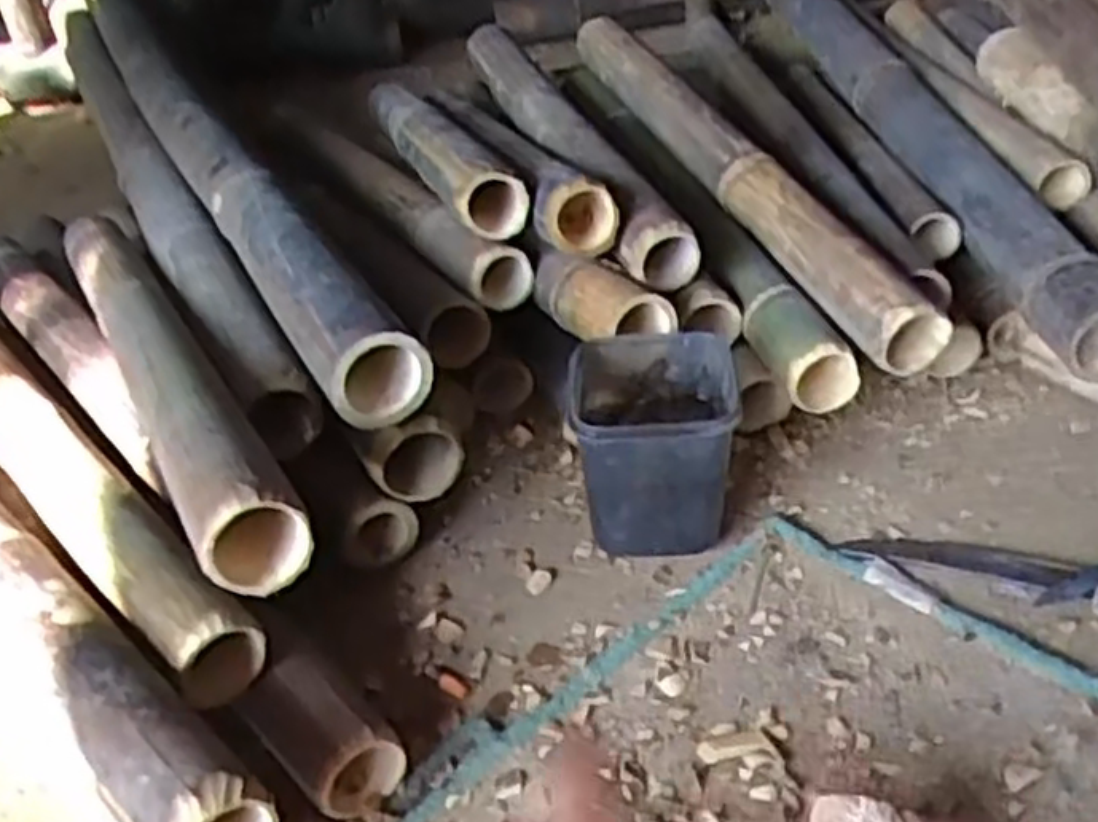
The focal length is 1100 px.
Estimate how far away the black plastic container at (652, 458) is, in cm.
77.9
